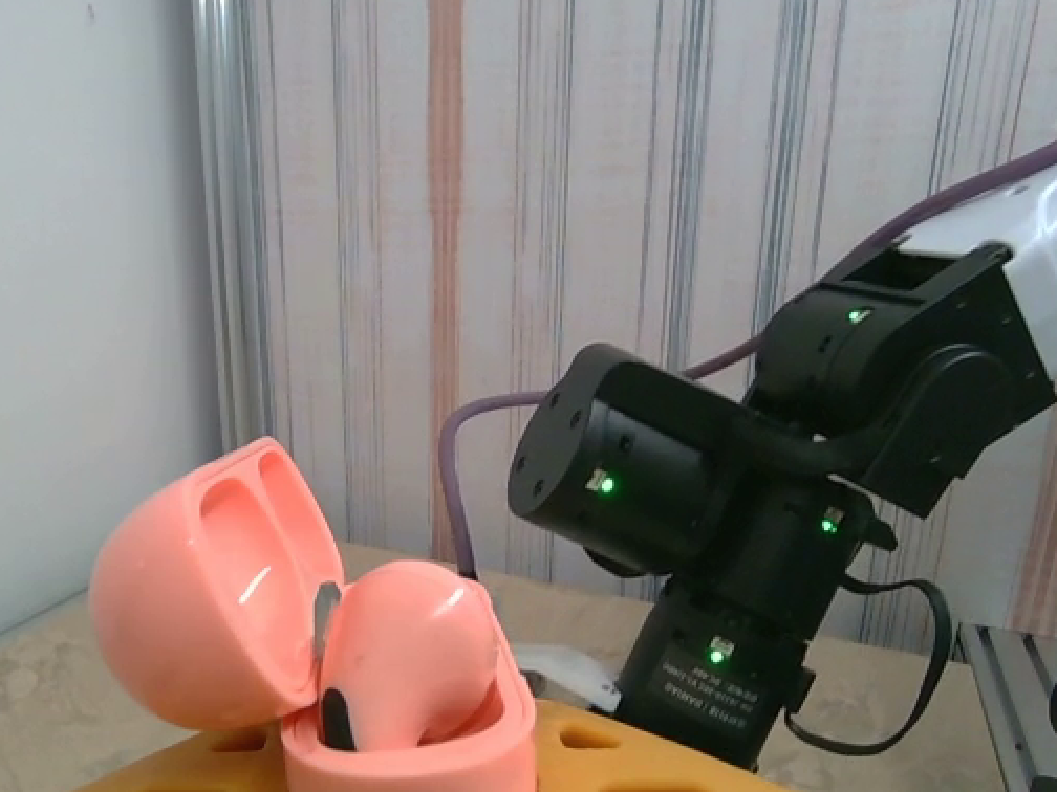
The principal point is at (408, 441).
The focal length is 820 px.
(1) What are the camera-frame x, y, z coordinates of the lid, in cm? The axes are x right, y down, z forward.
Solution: [-1.6, 1.2, 6.5]
